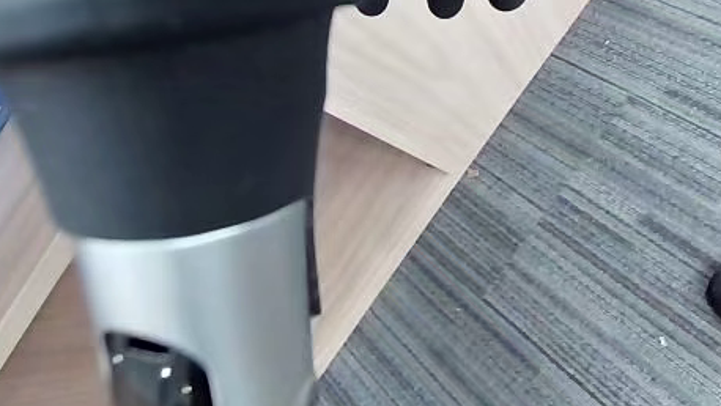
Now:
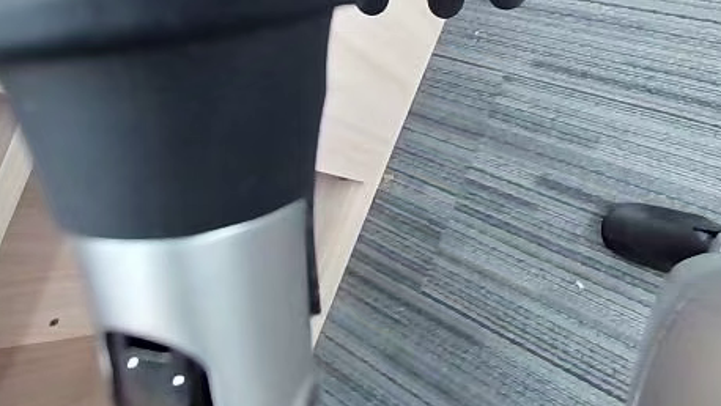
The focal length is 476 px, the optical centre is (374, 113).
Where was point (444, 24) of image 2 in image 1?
[571, 25]
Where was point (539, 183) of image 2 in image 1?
[641, 222]
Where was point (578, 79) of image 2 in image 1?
[716, 121]
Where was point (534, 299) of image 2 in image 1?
[606, 341]
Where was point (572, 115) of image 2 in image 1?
[698, 158]
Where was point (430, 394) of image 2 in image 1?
[471, 402]
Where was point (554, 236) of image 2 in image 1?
[645, 283]
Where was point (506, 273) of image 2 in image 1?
[581, 305]
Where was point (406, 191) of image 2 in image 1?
[489, 192]
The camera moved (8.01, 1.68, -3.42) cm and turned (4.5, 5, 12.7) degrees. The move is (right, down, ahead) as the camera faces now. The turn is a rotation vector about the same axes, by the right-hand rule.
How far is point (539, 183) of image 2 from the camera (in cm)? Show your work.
In image 1: (641, 222)
Lens distortion: small
Corrected for the turn = (641, 222) rotated by (-4.5, -5, -12.7) degrees = (613, 200)
Parallax in x = 613 - 539 = 74 px
Pixels from centre = 613 - 374 = 239 px
Depth = (focal length × move right - pixels from centre × move ahead) / parallax = (476 × 8.01 - 239 × (-3.42)) / 74 = (3812.76 - (-817.38)) / 74 = 4630.14 / 74 = 62.6 cm
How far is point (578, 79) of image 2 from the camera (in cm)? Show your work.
In image 1: (716, 121)
Lens distortion: small
Corrected for the turn = (716, 121) rotated by (-4.5, -5, -12.7) degrees = (654, 90)
Parallax in x = 654 - 578 = 76 px
Pixels from centre = 654 - 374 = 280 px
Depth = (focal length × move right - pixels from centre × move ahead) / parallax = (476 × 8.01 - 280 × (-3.42)) / 76 = (3812.76 - (-957.6)) / 76 = 4770.36 / 76 = 62.8 cm
